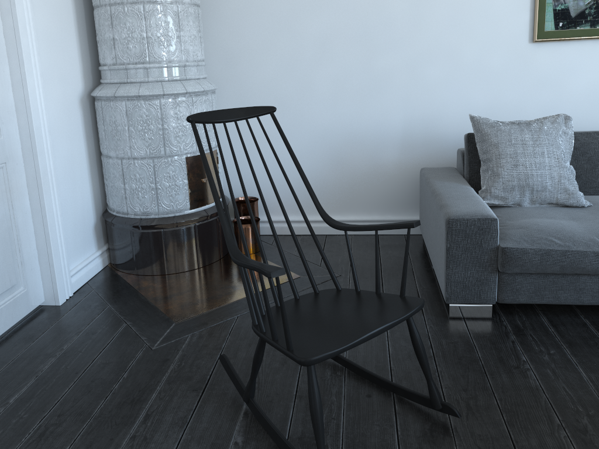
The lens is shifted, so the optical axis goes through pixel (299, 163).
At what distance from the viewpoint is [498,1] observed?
122 inches

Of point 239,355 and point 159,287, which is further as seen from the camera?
point 159,287

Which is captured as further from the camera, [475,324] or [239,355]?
[475,324]

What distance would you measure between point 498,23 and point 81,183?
2.62 meters

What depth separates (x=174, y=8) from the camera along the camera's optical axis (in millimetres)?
2799

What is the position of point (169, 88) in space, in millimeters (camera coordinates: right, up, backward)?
(-705, 404, -2792)

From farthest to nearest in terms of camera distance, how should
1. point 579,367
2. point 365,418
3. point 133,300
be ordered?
point 133,300 → point 579,367 → point 365,418

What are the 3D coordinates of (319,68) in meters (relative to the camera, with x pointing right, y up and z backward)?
(0.13, 0.60, -3.29)

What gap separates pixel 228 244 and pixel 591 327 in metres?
1.64

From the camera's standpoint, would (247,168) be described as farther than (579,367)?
Yes

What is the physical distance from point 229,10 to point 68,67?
3.45ft

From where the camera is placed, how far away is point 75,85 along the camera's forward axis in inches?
113

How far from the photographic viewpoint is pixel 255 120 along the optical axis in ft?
11.2

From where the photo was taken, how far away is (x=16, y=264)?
7.99ft

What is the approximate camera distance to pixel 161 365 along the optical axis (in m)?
2.06

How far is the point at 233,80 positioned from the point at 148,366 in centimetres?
189

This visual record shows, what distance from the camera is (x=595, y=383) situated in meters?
1.84

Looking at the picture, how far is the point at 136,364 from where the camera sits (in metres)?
2.08

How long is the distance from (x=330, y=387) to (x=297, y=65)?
80.1 inches

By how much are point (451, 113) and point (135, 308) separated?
2.17 m

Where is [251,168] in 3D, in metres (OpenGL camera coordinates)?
(-0.18, -0.02, -1.96)

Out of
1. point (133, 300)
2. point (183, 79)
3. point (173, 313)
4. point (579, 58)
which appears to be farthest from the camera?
point (579, 58)

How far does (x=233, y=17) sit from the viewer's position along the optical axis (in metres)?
3.29
